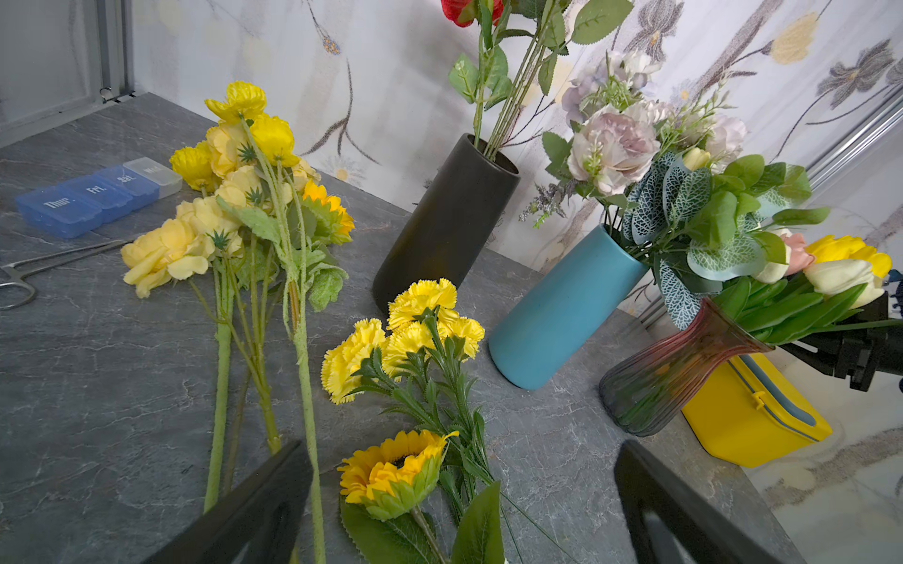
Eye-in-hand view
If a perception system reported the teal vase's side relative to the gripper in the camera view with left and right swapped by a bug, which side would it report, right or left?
left
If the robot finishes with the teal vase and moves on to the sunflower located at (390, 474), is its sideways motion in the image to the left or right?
left
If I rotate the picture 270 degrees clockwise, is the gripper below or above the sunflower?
above
